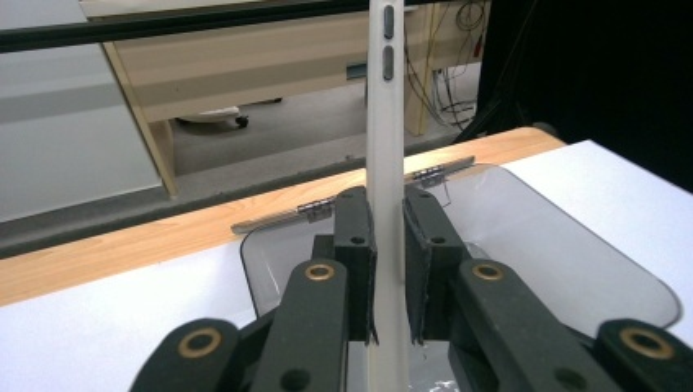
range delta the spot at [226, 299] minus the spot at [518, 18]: -2.8 feet
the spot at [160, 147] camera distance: 4.5 feet
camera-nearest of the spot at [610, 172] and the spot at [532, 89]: The spot at [610, 172]
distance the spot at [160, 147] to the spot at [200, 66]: 1.3 feet
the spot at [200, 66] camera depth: 4.0 feet
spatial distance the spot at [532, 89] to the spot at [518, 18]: 0.9 feet
